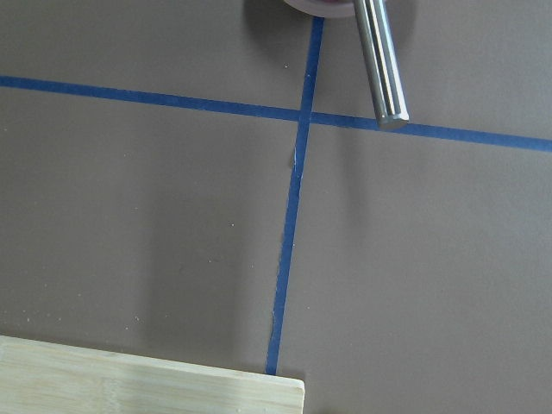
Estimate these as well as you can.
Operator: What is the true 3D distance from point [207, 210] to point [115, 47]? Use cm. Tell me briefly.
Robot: A straight line from point [207, 210] to point [115, 47] would be 17.0 centimeters long.
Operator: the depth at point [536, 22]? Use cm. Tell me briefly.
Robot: From the viewpoint of this photo, point [536, 22] is 33.7 centimeters away.
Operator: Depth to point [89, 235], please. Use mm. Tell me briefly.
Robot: The camera is separated from point [89, 235] by 367 millimeters.
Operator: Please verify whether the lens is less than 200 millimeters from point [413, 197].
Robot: No.
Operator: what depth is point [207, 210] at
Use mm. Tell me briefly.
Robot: The distance from the camera to point [207, 210] is 359 millimeters.
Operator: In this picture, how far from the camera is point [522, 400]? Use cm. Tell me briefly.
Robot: The distance from the camera to point [522, 400] is 34.7 centimeters.
